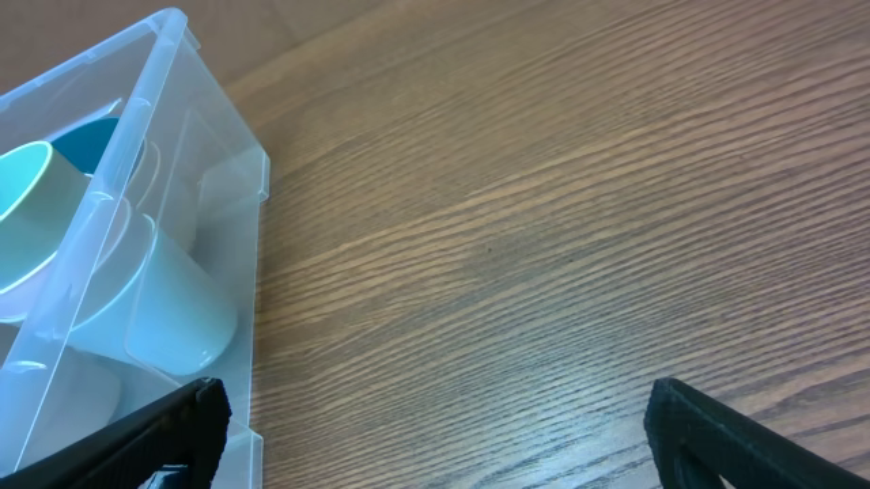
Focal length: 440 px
The end effector points straight at the light-blue cup @ x=44, y=184 after shifting 16 cm to the left and 2 cm up.
Right now, the container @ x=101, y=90 is 42 cm from the gripper tips.
Looking down the gripper's axis, the fingertips are behind the light-blue cup @ x=44, y=184 by 10 cm.
